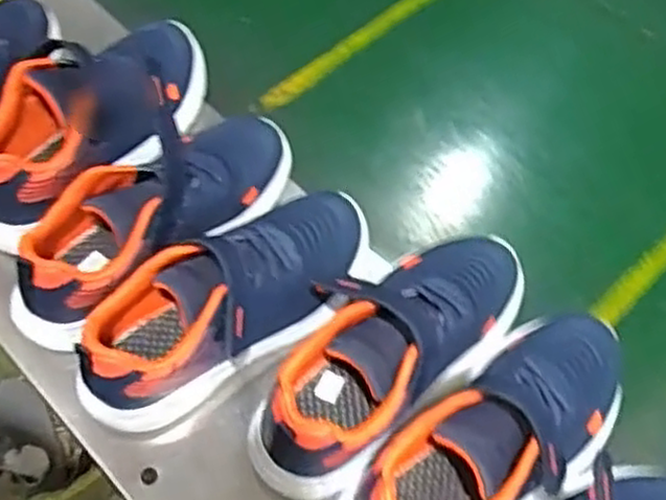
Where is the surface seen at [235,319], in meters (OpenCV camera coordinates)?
(-0.065, 0.047, 0.521)

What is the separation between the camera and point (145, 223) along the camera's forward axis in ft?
1.761

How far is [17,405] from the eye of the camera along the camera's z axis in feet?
3.725

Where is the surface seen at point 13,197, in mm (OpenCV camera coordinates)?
(-236, -39, 565)

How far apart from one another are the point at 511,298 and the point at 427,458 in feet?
0.463

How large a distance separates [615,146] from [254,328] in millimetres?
401

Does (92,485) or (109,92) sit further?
(92,485)

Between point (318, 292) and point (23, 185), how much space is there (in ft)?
0.758

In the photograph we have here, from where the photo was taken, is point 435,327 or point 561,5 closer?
point 435,327

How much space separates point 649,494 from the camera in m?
0.524

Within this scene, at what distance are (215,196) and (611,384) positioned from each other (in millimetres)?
318

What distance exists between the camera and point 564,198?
2.328ft

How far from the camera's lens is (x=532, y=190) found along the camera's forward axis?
2.330 feet

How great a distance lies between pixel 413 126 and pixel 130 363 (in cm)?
36.6

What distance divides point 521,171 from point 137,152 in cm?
34.3

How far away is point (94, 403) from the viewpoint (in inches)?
21.50

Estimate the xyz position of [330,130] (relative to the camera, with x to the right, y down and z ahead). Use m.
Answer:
(-0.002, -0.114, 0.740)

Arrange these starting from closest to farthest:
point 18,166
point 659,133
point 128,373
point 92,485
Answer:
1. point 128,373
2. point 18,166
3. point 659,133
4. point 92,485

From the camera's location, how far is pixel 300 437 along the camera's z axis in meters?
0.476

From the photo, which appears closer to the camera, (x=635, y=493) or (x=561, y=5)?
(x=635, y=493)

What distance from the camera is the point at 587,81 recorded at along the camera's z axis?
77.5cm

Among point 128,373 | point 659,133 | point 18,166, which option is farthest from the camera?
point 659,133

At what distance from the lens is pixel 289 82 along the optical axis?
2.500ft
